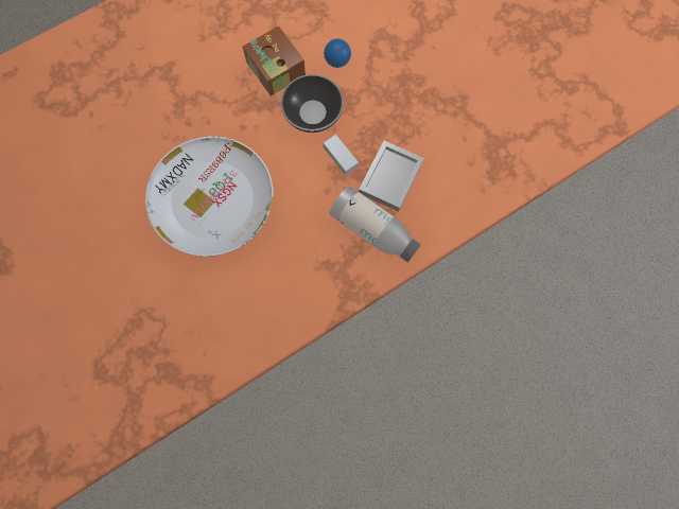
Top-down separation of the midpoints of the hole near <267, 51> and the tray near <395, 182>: 24.6cm
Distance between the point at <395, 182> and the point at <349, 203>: 8.8cm
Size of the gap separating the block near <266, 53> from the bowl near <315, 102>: 1.3cm
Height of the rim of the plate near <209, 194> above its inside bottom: 1.9cm
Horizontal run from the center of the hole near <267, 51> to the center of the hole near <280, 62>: 2.6cm
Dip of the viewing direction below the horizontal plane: 75 degrees
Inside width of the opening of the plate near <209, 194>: 16.8cm
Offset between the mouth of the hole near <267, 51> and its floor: 0.5cm
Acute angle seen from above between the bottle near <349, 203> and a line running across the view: 37 degrees
